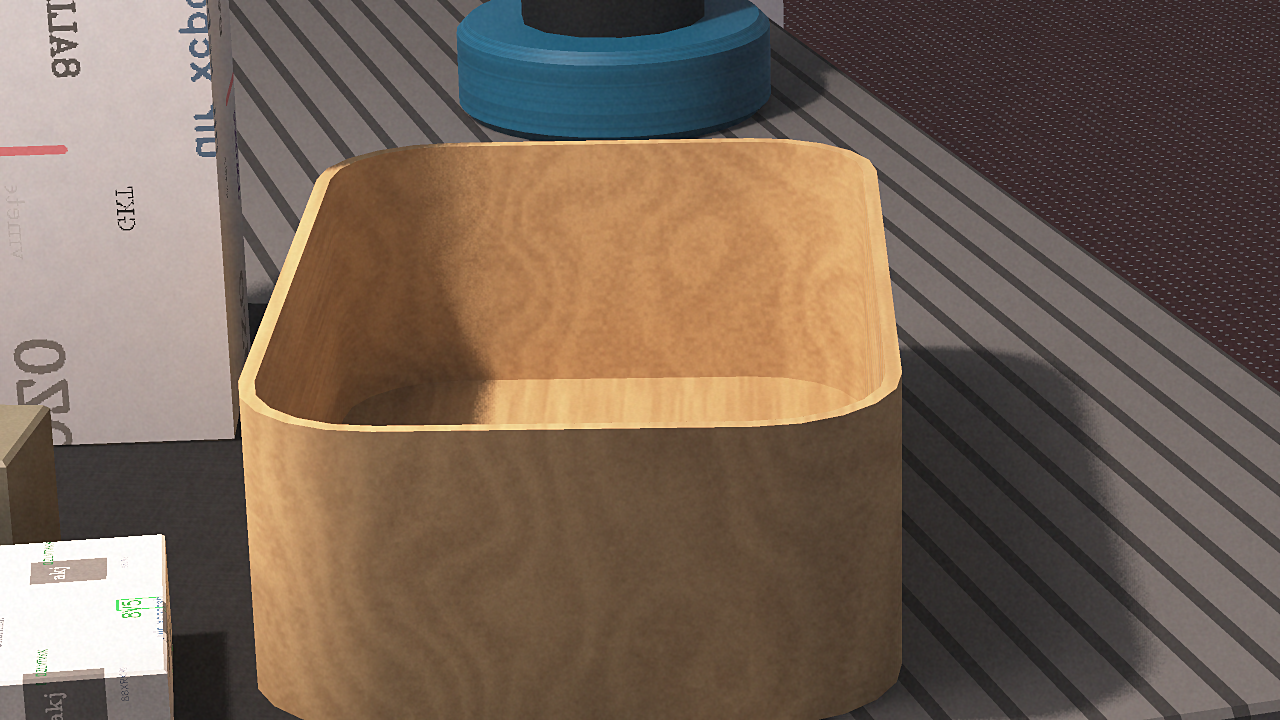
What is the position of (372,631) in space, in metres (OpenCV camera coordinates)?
(-0.062, 0.063, 0.841)

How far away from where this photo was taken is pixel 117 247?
39.96 inches

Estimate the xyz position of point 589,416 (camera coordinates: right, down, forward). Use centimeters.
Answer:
(-1.5, 1.6, 103.9)

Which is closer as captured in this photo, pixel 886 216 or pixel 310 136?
pixel 886 216

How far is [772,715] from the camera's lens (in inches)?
33.31

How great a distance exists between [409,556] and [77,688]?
0.267ft

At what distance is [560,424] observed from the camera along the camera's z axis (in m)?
0.826

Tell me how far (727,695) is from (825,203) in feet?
0.768

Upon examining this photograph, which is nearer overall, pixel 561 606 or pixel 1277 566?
pixel 561 606

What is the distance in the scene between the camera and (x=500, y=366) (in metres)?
1.069

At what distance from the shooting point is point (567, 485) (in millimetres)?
828

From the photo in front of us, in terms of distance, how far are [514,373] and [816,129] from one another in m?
0.296

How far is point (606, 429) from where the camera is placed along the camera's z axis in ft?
2.700

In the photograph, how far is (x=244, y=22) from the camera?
1.509 m

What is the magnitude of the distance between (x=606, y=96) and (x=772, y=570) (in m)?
0.498

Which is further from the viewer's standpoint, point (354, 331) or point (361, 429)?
point (354, 331)

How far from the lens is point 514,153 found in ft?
3.436
